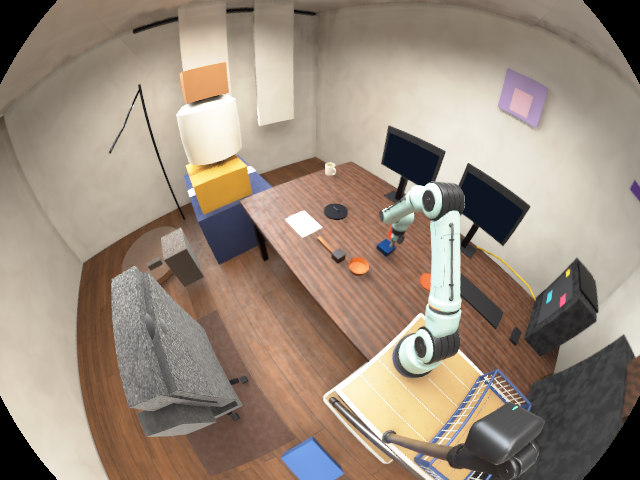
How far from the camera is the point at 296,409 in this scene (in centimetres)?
122.3

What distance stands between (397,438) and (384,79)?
2.990m

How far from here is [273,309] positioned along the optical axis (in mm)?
1802

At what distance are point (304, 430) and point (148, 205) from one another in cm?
329.2

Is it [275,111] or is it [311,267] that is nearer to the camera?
[311,267]

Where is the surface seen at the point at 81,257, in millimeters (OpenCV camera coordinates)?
(-3756, 276, 1843)

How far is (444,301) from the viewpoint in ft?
1.553

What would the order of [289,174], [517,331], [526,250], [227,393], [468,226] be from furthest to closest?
[289,174] > [468,226] > [526,250] > [517,331] > [227,393]

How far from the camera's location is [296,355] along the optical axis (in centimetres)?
152.8

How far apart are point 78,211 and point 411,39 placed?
464.0 centimetres

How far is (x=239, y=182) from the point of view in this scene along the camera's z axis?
5.776 feet

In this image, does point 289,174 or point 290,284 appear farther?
point 289,174

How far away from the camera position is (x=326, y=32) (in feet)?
6.901

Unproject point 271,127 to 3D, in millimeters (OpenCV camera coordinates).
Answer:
(-754, -1749, 2962)

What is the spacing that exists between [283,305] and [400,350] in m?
1.360

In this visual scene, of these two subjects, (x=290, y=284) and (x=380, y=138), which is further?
(x=380, y=138)

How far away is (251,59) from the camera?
2044mm

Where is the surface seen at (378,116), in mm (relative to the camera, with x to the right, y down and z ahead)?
(746, -1575, 2352)

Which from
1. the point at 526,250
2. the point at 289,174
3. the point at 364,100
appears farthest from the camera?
the point at 289,174

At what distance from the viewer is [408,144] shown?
137.3cm

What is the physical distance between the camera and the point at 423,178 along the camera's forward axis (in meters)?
1.407

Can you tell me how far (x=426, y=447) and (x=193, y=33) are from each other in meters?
3.117

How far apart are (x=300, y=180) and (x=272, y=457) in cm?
229.3
